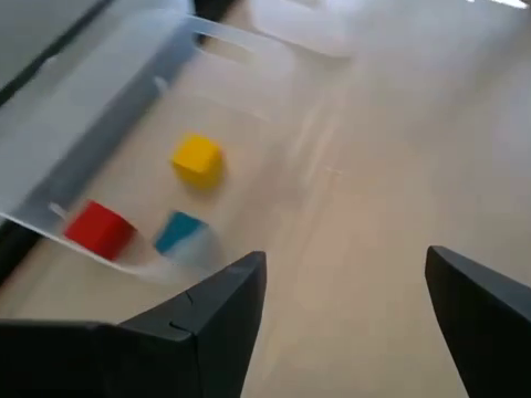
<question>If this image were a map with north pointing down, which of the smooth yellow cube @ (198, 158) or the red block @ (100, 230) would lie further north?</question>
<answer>the red block</answer>
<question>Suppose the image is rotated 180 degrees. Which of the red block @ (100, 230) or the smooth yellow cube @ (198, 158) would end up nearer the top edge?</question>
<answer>the red block</answer>
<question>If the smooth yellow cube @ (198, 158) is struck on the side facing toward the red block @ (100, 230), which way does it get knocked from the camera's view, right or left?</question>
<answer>right</answer>
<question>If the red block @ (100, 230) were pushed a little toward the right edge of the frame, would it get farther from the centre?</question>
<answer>no</answer>
